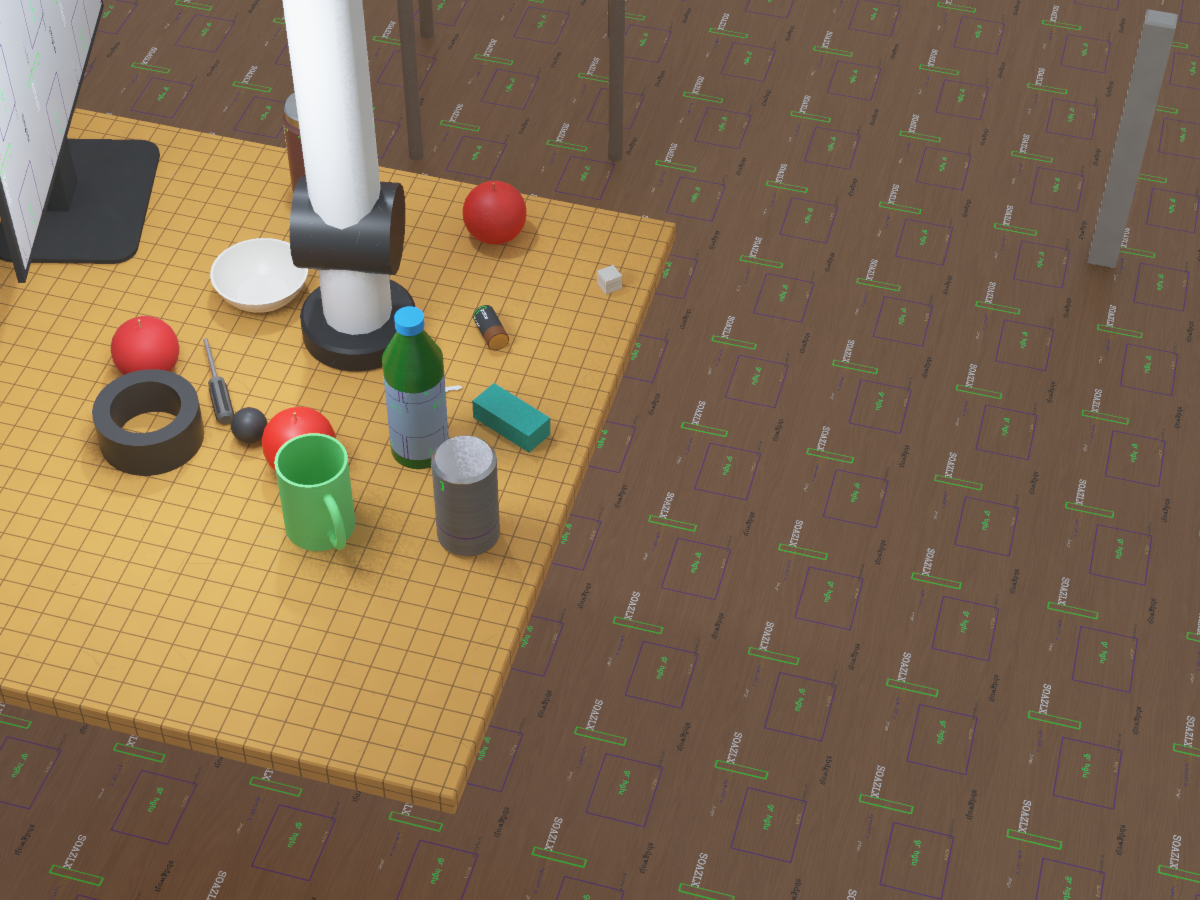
Input: I want to know how far the bowl near (257, 275) is from the camera. Answer in a sentence.
Output: The distance from the camera to the bowl near (257, 275) is 2.50 m.
Input: The block near (511, 417) and the surface at (780, 802): how much farther off is the second one? Answer in a sentence.
Output: The depth of the surface at (780, 802) exceeds that of the block near (511, 417) by 0.79 m.
Input: Give me the difference in range between the surface at (117, 14) and the surface at (328, 305), the first being farther. Answer in a sentence.
Output: The depth of the surface at (117, 14) exceeds that of the surface at (328, 305) by 1.99 m.
Input: Tell me how far into the scene the mug near (315, 492) sits, measured from the camera. Answer in a sentence.
Output: Along the camera's viewing axis, the mug near (315, 492) is 2.15 m out.
Input: Guess how far the battery near (490, 327) is from the lens. Answer in a sentence.
Output: Looking through the camera, the battery near (490, 327) is about 2.41 m away.
Input: Please tell me the depth of the surface at (101, 46) as seen from the camera. Answer in a sentence.
Output: From the look of it, the surface at (101, 46) is 4.29 m from the camera.
Input: does the surface at (135, 392) exceed 3 m in distance from the camera
Output: no
Input: The surface at (289, 531) or the surface at (1138, 246), which one's closer? Answer in a sentence.
Output: The nearer to the camera, of the surface at (1138, 246) and the surface at (289, 531), is the surface at (289, 531).
